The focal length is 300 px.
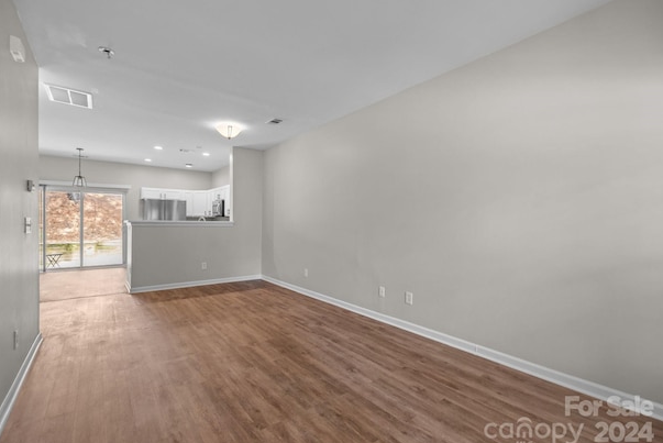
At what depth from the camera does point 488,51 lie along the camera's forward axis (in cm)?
272

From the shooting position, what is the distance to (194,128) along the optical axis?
15.8 feet

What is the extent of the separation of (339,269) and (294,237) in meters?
1.34

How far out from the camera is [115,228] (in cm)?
758

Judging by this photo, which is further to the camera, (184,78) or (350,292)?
(350,292)

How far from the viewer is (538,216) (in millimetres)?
2435

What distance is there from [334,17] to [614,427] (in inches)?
131

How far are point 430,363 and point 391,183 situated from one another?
6.57 ft

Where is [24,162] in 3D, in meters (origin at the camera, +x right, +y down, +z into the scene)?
(-2.41, -0.46, 2.28)

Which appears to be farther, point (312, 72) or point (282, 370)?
point (312, 72)

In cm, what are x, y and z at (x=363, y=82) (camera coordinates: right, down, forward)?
(35, -153, 331)

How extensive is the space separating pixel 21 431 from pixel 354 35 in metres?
3.50

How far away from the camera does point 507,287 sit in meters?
2.61

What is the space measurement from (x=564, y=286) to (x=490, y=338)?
0.77 meters

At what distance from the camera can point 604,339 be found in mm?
2106

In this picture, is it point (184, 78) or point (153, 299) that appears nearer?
point (184, 78)

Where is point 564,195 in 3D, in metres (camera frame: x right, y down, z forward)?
(1.78, -0.20, 2.30)

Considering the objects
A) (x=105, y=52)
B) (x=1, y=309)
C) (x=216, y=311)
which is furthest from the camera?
(x=216, y=311)

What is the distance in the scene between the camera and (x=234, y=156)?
5.99 meters

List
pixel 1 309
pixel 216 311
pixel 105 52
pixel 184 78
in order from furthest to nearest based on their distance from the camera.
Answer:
1. pixel 216 311
2. pixel 184 78
3. pixel 105 52
4. pixel 1 309

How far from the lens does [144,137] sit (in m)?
5.35

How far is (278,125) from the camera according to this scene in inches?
187

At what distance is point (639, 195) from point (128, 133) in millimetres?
6519
